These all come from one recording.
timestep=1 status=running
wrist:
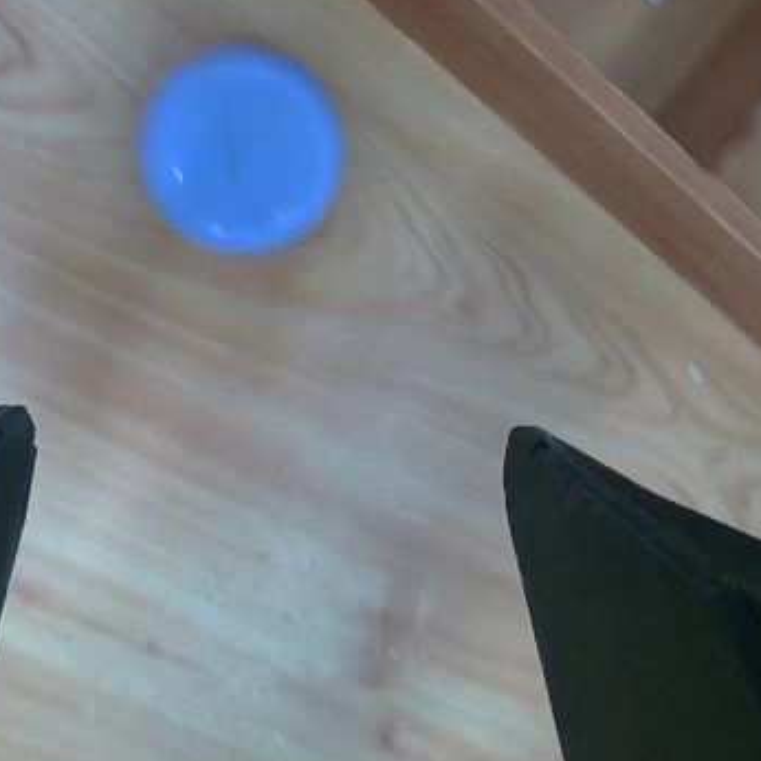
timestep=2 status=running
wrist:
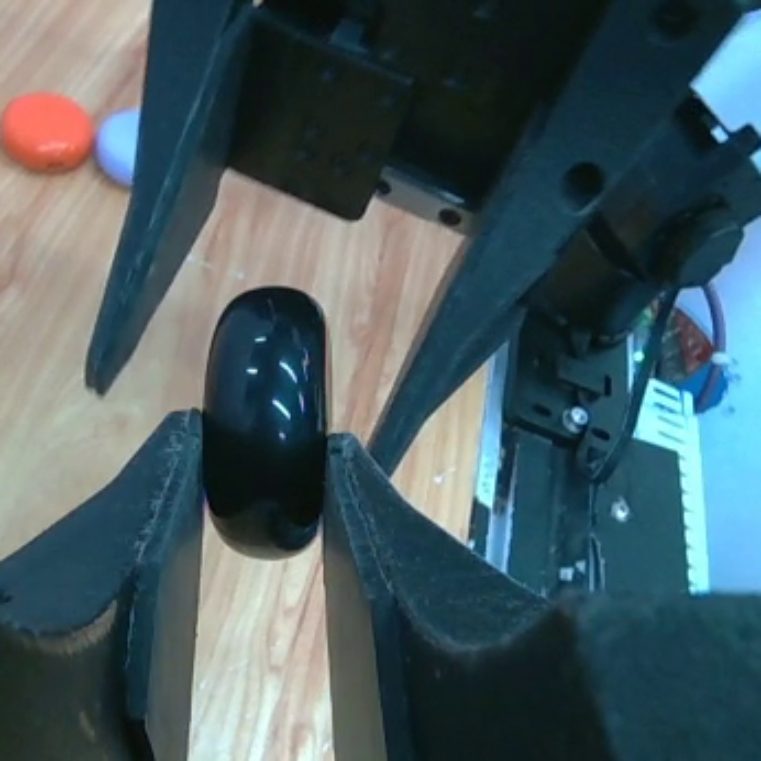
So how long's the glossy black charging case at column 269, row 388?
Approx. 4.6 centimeters
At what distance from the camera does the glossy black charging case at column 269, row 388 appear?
Approx. 13.6 centimeters
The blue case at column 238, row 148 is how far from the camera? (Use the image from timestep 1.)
Approx. 20.0 centimeters
